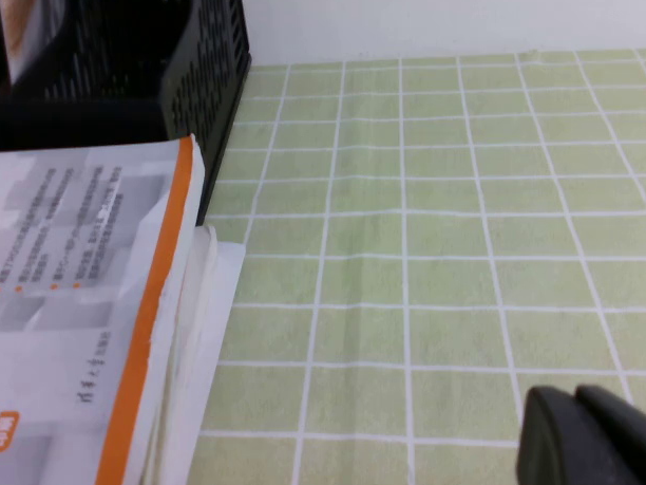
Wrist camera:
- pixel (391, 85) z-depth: 20 in
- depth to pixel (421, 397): 11 in
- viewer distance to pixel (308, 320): 13 in
